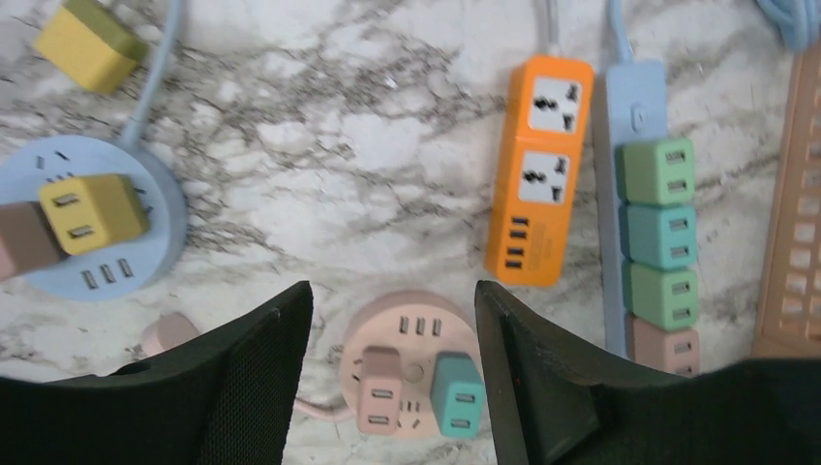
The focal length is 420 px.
Q1. Counting pixel rows from the top of the image, which of the pink hub or the blue strip seen at <635, 102> has the higher row index?
A1. The pink hub.

Q2. Which half of a mirrored copy of this photo contains the blue strip seen at <635, 102>, right or left?
A2. Left.

Q3. Is it wrong to say that the pink hub sits right of the blue strip seen at <635, 102> from the camera's point of view?
A3. Yes.

